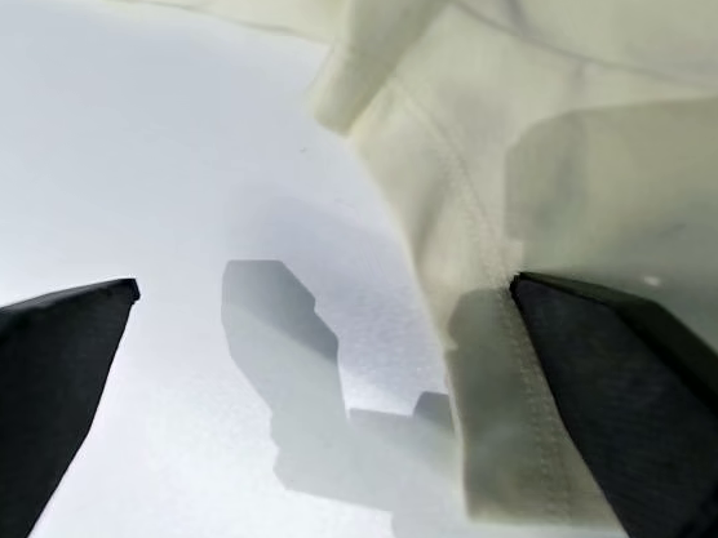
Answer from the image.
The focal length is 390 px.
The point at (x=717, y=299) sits 80 mm from the camera.
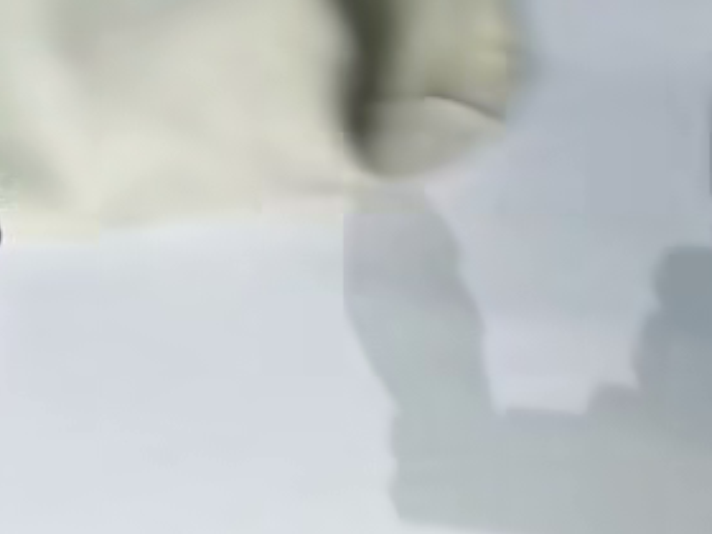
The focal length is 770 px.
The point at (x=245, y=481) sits 189 mm from the camera.
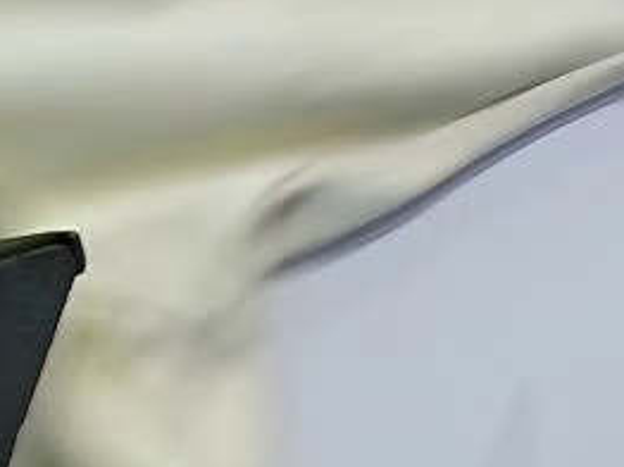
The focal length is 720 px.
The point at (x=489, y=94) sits 166 mm from the camera.
